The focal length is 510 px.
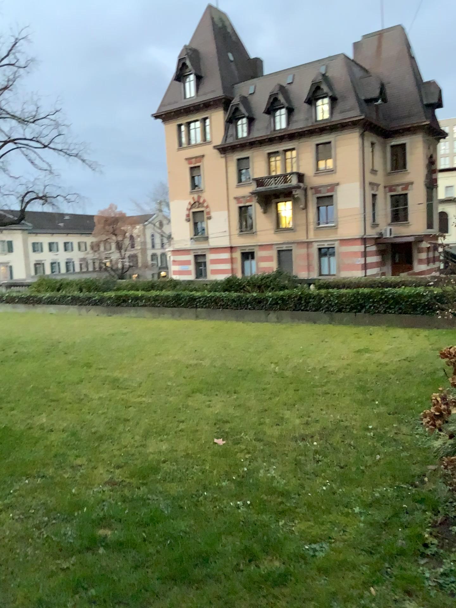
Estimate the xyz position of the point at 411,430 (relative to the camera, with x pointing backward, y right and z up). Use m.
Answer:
(-4.04, 1.47, -1.06)

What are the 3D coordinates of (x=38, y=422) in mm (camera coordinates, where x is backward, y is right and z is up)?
(-4871, -1820, -1208)

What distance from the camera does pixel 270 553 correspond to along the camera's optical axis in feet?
8.33

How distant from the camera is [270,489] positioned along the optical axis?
3.24 meters

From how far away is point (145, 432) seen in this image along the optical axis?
4.45m

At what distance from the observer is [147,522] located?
2930 mm

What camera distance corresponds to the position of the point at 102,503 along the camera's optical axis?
3.20m

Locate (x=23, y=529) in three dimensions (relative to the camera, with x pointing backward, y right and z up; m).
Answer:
(-2.95, -1.19, -1.36)

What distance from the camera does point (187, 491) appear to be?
3.29 metres

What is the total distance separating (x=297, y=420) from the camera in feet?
14.7

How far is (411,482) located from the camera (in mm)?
3166

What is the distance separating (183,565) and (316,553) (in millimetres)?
661

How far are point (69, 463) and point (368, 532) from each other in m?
2.32

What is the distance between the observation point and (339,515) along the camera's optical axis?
2834 mm
